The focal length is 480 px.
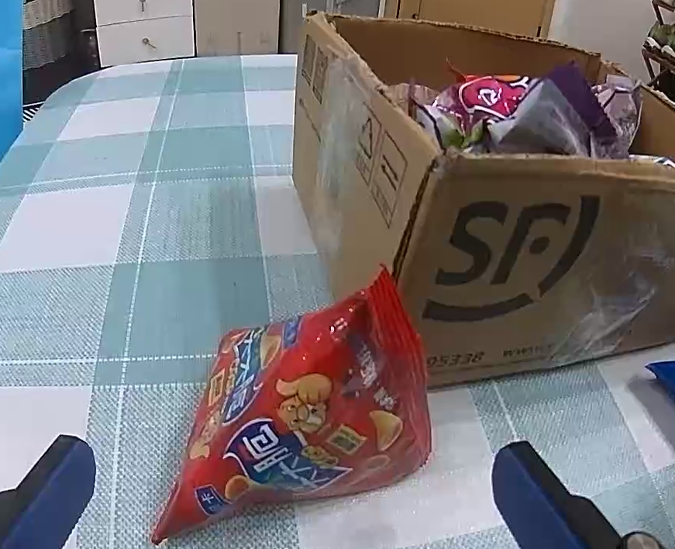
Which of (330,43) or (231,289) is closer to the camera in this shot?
(330,43)

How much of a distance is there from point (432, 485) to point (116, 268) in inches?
6.81

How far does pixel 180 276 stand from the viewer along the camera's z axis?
0.707ft

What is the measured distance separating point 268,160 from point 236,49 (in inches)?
57.88

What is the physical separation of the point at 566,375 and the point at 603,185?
10.6 centimetres

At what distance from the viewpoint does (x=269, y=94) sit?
0.392m

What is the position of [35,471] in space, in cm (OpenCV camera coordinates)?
(-6.2, 4.1, 7.8)

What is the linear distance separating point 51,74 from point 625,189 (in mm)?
1827

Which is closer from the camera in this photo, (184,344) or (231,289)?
(184,344)

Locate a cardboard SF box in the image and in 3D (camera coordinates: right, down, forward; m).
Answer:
(563, 252), at (0.071, -0.008, 0.137)

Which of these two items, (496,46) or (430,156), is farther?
(496,46)

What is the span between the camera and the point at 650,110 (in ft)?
0.734

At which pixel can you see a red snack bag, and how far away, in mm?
[307,415], 110 mm

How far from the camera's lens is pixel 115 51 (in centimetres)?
142.4

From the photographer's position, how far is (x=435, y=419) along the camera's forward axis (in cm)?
17.3

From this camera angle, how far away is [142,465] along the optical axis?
0.475 ft

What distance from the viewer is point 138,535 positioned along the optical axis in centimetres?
12.6

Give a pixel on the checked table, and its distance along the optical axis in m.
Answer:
(121,252), 0.224 m

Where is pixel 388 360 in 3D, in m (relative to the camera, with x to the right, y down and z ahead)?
(0.013, 0.021, 0.117)

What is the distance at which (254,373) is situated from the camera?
0.123 m
